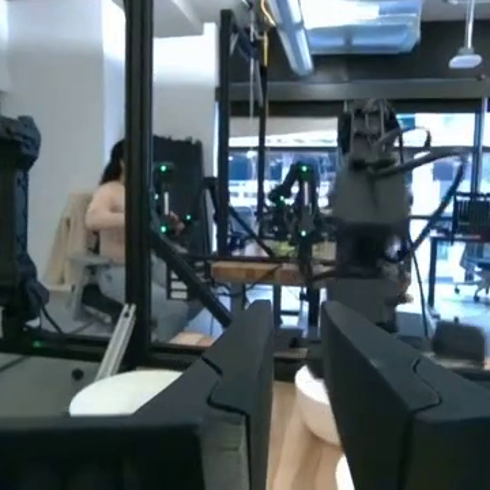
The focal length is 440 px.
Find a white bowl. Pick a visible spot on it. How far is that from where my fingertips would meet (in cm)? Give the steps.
Where the fingertips would meet: at (307, 318), depth ≈ 10.9 cm
White bowl: at (313, 402), depth ≈ 52.5 cm
Ahead = object depth − fingertip depth = 52.5 − 10.9 = 41.6 cm
Right of the fingertips ≈ 4.8 cm
Down from the fingertips ≈ 17.1 cm
Total distance = √(ahead² + right² + down²) = √(41.6² + 4.8² + 17.1²) = 45.2 cm
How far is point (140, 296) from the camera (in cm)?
73.0
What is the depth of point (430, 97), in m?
4.255
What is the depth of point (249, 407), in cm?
6.0
